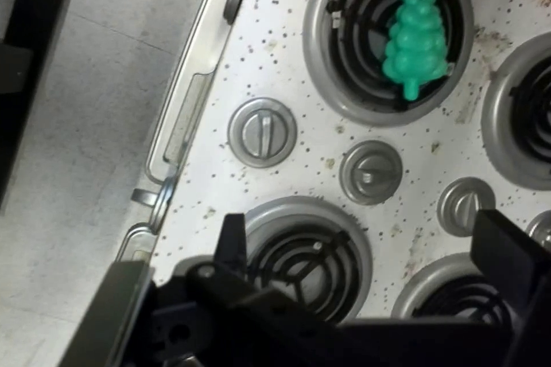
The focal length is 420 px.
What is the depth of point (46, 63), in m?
0.79
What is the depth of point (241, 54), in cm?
31.0
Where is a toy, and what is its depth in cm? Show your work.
Position in the image: (418, 38)
Edge pixels: (386, 41), (445, 33)
Apparent size = √((445 - 386)² + (41 - 33)²) = 60 px
Actual size ≈ 4.0 cm
Depth = focal length · actual size / apparent size = 420 · 4.0 / 60 = 28.0 cm
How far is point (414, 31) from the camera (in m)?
0.28
